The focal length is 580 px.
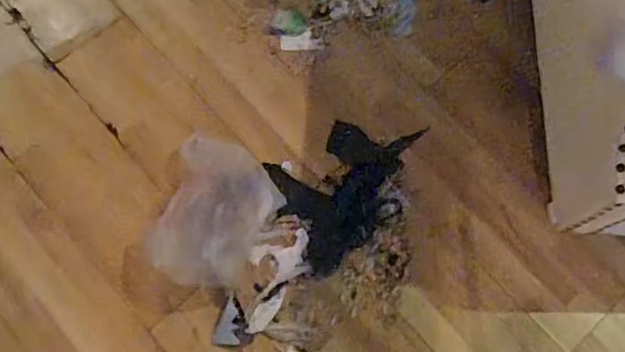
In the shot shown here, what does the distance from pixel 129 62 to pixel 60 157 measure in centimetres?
26.9

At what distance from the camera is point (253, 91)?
53.42 inches

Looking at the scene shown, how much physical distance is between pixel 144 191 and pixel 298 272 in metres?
0.385

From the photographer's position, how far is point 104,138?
4.317ft

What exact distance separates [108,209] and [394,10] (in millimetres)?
828

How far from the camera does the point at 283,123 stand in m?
1.337

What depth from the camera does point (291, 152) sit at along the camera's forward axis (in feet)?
4.298

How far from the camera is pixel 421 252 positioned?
4.183 ft

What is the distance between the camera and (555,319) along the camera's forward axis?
122.1 cm

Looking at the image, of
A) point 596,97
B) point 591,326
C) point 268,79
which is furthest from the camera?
point 268,79

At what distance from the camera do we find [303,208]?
1.258 m

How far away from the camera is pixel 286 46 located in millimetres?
1392

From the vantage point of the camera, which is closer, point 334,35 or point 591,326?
point 591,326

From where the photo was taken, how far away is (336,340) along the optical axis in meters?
1.207

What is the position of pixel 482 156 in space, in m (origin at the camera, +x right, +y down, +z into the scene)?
(0.389, -0.045, 1.333)

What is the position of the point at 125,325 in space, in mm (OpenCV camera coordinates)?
(-393, 314, 1228)

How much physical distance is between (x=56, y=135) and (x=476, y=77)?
0.984 m

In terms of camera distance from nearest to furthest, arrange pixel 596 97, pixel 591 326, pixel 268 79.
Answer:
pixel 596 97 < pixel 591 326 < pixel 268 79

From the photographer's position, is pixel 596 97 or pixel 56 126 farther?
pixel 56 126

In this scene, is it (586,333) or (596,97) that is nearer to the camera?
(596,97)

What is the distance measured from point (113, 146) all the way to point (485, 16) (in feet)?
3.119

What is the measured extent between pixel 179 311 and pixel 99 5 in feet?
2.463

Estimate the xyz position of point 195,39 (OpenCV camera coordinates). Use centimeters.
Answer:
(-27.7, -32.5, 138.7)
